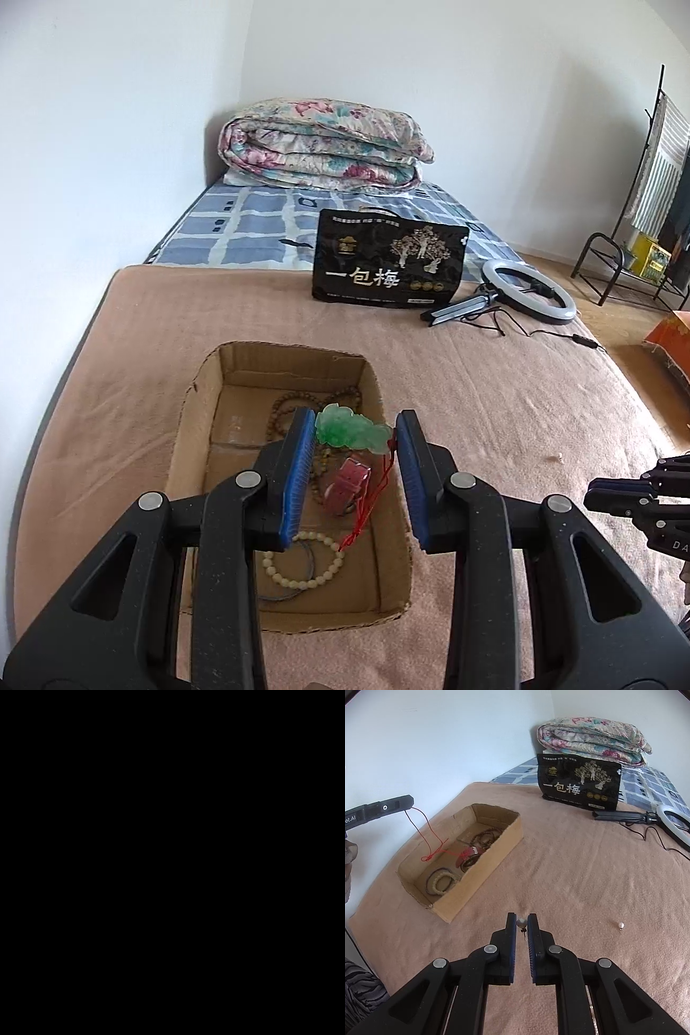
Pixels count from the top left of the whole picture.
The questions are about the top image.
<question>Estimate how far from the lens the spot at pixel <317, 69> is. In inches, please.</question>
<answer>about 42.4 inches</answer>
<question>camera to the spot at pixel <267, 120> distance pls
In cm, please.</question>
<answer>about 82.1 centimeters</answer>
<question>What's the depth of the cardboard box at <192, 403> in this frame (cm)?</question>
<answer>about 27.2 centimeters</answer>
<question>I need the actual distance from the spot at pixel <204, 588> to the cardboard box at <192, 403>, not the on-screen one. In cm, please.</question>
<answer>about 25.5 centimeters</answer>
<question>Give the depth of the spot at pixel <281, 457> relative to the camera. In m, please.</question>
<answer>about 0.089 meters</answer>
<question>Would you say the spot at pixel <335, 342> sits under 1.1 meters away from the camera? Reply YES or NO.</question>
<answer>YES</answer>
